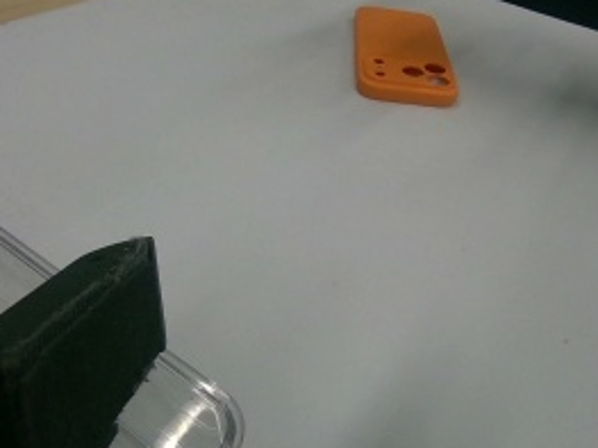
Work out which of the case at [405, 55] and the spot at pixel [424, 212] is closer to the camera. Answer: The spot at pixel [424, 212].
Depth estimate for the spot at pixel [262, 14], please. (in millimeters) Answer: Approximately 440 millimeters.
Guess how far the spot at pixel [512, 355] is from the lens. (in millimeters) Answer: Approximately 208 millimeters.
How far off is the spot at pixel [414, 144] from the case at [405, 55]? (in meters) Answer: Approximately 0.10 meters.
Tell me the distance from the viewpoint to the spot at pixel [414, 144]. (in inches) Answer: Approximately 12 inches.
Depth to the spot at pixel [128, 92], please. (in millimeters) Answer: Approximately 336 millimeters.
